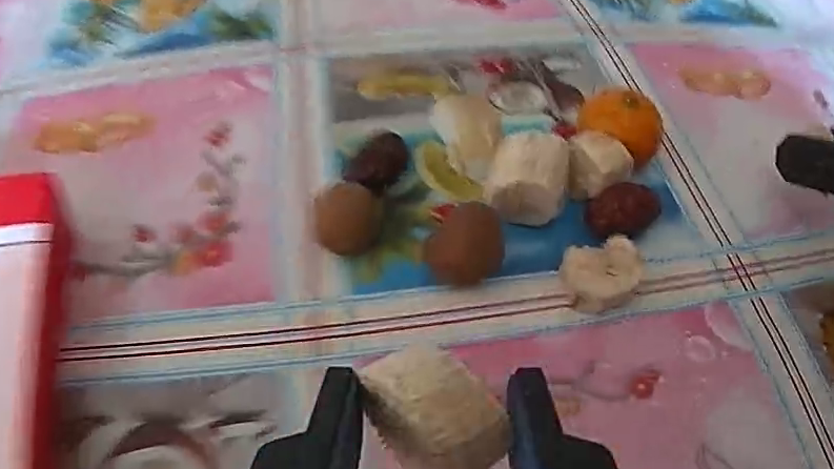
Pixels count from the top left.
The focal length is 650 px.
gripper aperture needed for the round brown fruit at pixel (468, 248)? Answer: Approximately 2.6cm.
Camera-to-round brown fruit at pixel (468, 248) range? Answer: The camera is 18.7cm from the round brown fruit at pixel (468, 248).
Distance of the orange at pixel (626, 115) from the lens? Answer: Somewhere near 21.9cm.
